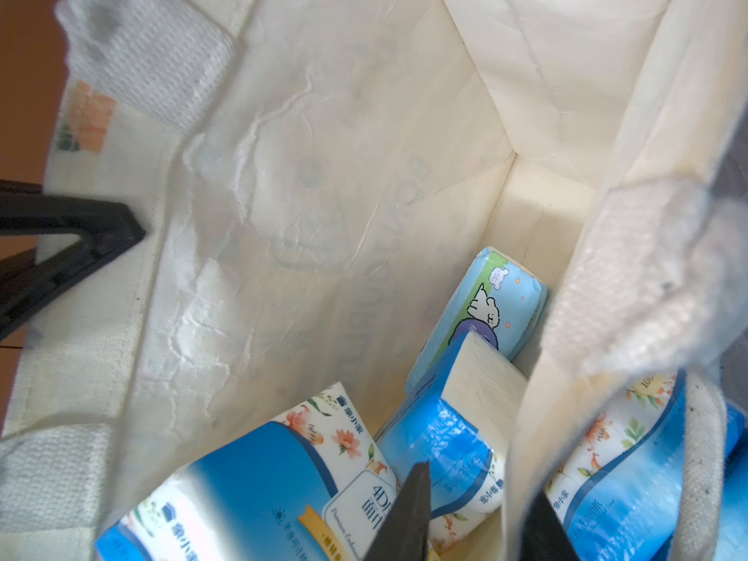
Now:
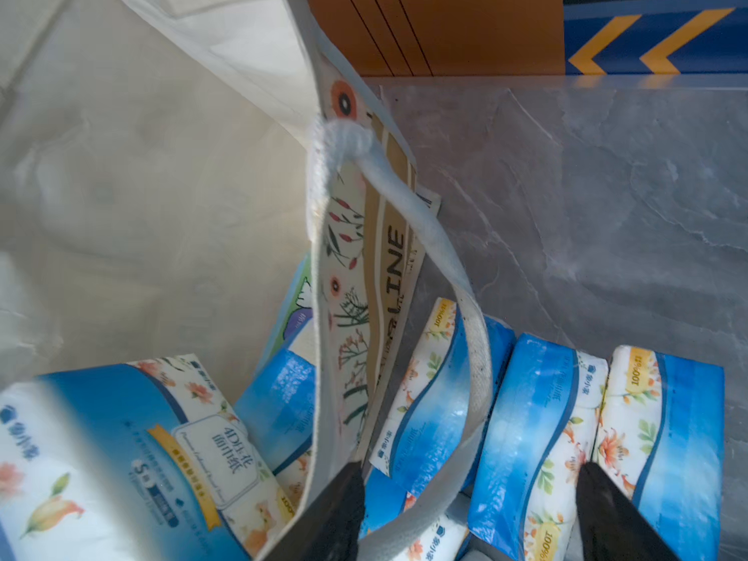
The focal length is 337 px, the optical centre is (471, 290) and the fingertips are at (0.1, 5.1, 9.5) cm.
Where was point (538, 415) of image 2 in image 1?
out of view
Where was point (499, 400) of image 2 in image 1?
[723, 512]
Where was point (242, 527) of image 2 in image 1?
out of view
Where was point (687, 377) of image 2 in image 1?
out of view
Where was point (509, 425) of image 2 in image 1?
[736, 553]
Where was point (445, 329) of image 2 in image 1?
[656, 395]
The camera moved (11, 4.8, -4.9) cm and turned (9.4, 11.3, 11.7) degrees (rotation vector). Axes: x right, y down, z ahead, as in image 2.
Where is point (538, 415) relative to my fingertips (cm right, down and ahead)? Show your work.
In image 1: out of view, so can't triangulate
Depth by eye ≈ 23.6 cm
Right of the camera ≈ 4.8 cm
Down from the camera ≈ 8.2 cm
From the fingertips = (right, down, depth) − fingertips = (4.8, 8.2, 23.6) − (0.1, 5.1, 9.5) = (4.7, 3.1, 14.1) cm
If I closed now, would that point be between the fingertips? no
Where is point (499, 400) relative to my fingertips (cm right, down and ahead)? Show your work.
In image 1: (723, 512)
Lens distortion: small
Corrected for the turn = (723, 512) rotated by (-9.4, -11.3, -11.7) degrees = (694, 512)
Parallax in x = 694 − 499 = 195 px
Pixels from centre = 694 − 471 = 223 px
Depth = (focal length × move right − pixels from centre × move ahead) ÷ parallax = (337 × 11 − 223 × (-4.9)) ÷ 195 = (3707 − (-1092.7)) ÷ 195 = 4799.7 ÷ 195 = 24.6 cm
Right of the camera ≈ 2.1 cm
Down from the camera ≈ 7.4 cm
From the fingertips = (right, down, depth) − fingertips = (2.1, 7.4, 24.6) − (0.1, 5.1, 9.5) = (2.0, 2.3, 15.1) cm
If I closed now, would that point be between the fingertips? no
